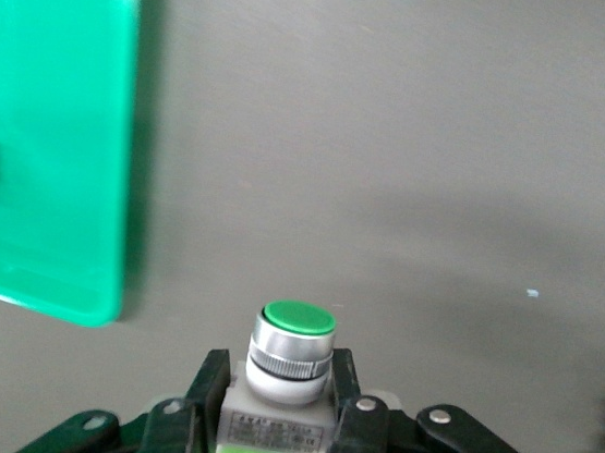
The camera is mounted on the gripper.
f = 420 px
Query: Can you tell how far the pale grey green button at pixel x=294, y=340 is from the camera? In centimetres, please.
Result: 13.0
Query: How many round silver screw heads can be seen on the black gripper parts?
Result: Four screw heads
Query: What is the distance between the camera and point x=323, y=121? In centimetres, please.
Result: 32.8
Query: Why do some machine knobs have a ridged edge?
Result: The ridges give fingers a better grip when turning the knob.
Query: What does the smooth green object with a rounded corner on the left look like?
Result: A plastic tray or box
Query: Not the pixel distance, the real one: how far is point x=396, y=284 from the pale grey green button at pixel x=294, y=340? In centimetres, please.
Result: 23.9
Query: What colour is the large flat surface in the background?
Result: The surface is grey.
